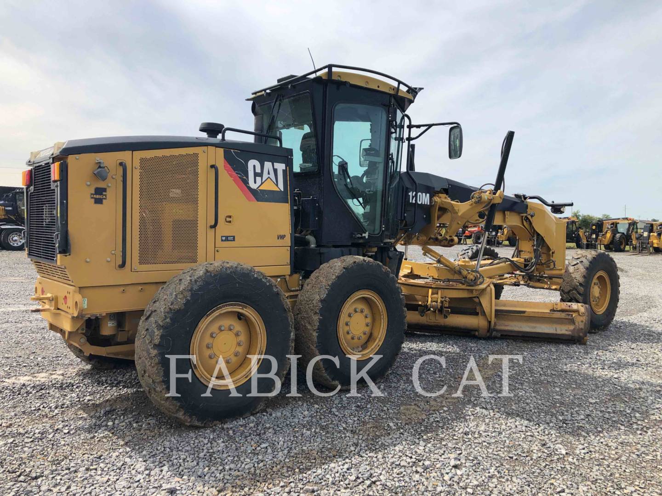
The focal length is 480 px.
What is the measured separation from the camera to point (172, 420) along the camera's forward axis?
3631 mm

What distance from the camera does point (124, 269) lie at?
3.66 meters

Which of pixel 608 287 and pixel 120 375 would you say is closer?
pixel 120 375

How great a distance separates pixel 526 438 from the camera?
352 cm

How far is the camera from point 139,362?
3314mm

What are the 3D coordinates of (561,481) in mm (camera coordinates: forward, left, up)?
(2955, -1416, -1439)

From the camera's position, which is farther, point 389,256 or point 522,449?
point 389,256

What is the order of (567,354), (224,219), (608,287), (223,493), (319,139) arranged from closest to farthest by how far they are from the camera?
(223,493), (224,219), (319,139), (567,354), (608,287)

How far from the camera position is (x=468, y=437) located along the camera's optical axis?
3.49 meters

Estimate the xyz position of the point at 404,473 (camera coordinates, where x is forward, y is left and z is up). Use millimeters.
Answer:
(2980, -458, -1402)

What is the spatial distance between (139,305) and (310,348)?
56.8 inches

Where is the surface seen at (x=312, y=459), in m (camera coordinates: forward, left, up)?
(3.12, 0.12, -1.38)

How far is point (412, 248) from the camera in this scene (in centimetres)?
2786

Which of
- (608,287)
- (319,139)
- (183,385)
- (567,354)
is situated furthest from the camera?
(608,287)

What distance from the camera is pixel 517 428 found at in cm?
369

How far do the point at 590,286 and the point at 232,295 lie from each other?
20.4ft

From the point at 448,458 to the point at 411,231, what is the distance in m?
3.56

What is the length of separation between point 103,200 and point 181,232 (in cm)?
62

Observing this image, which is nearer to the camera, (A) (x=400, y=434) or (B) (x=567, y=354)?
(A) (x=400, y=434)

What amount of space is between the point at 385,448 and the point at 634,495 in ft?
4.91

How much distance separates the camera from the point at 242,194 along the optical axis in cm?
417

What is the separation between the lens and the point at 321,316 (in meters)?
4.16

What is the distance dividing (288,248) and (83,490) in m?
2.54
